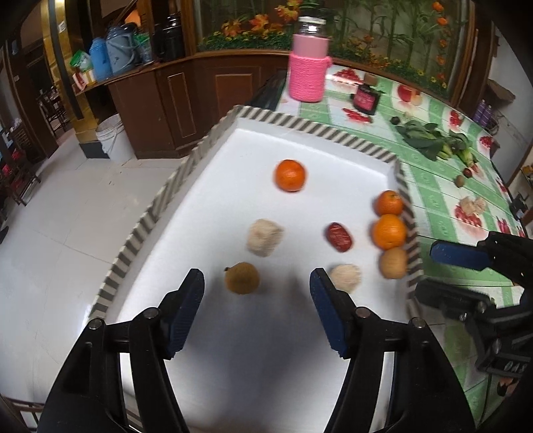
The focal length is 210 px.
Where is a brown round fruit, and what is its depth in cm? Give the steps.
Position in the image: (242, 277)
Opposite edges: (224, 278), (259, 278)
Size in pixels = 259 − 224 = 35 px
Real size ≈ 2.4 cm
Distance = focal length × real size / size in pixels = 210 × 2.4 / 35 = 14.4 cm
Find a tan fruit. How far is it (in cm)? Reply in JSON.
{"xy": [394, 262], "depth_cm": 14.4}
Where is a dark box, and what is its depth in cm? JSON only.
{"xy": [366, 100], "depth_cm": 33.1}
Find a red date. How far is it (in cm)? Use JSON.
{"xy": [339, 236], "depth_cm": 16.5}
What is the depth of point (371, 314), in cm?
7.0
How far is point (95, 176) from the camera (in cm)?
137.6
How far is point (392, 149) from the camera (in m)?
0.28
